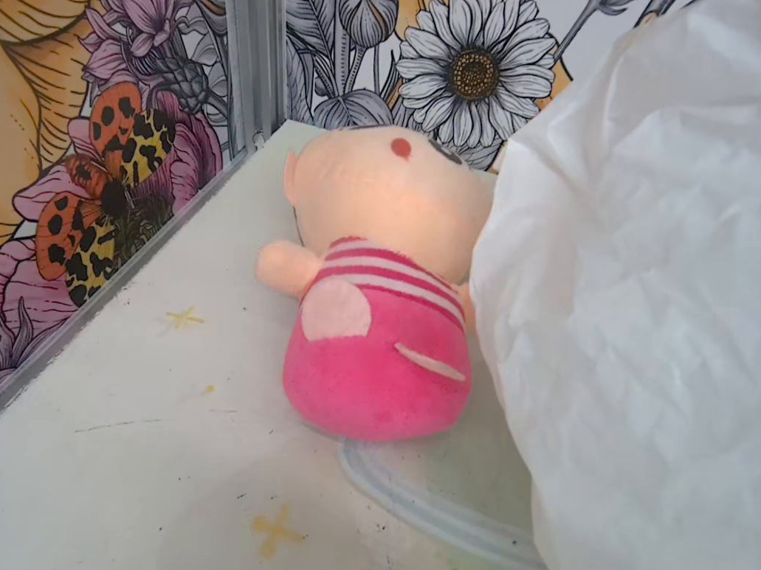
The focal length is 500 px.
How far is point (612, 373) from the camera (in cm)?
14.1
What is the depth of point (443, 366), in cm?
20.3
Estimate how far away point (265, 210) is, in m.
0.37
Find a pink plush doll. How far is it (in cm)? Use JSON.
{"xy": [390, 200], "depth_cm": 24.5}
